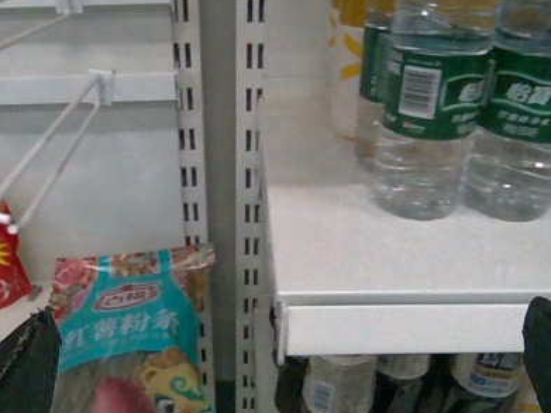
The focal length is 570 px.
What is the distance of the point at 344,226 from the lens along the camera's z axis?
1.287ft

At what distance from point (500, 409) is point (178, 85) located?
439 millimetres

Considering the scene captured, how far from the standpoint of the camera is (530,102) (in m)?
0.36

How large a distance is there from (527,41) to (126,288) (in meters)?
0.48

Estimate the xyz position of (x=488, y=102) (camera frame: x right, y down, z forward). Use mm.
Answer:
(137, -68, 378)

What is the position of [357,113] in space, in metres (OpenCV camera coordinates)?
(0.065, -0.075, 0.464)

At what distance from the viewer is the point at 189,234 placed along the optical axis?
0.71 m

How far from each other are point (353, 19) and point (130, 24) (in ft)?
0.77

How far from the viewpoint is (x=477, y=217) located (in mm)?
406

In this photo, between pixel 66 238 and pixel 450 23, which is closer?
pixel 450 23

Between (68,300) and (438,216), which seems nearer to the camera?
(438,216)

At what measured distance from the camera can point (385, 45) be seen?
0.41 metres

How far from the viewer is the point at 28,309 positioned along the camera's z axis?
0.66 meters

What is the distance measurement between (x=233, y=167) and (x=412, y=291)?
391mm

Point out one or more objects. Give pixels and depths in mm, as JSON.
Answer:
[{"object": "teal snack bag", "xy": [140, 406], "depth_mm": 485}]

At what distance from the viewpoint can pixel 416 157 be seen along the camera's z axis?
0.38 m

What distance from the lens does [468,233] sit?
1.275ft

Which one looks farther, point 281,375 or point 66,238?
point 66,238
